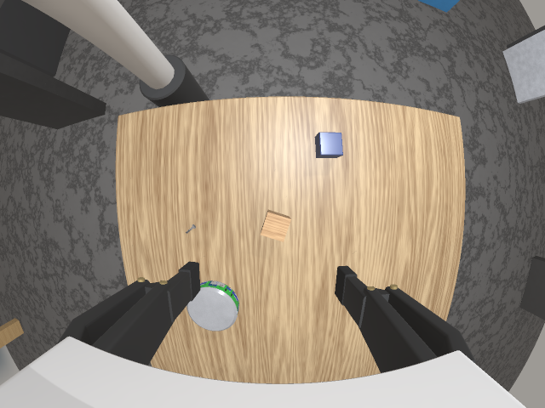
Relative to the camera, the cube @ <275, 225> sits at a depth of 12.6 in.
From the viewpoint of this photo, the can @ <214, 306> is 12.9 in away.
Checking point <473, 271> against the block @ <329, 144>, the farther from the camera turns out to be point <473, 271>.
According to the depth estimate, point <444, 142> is 13.7 in from the camera.
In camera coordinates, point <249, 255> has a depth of 14.1 in.
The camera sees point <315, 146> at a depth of 13.6 in.
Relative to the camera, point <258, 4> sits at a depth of 42.8 in.
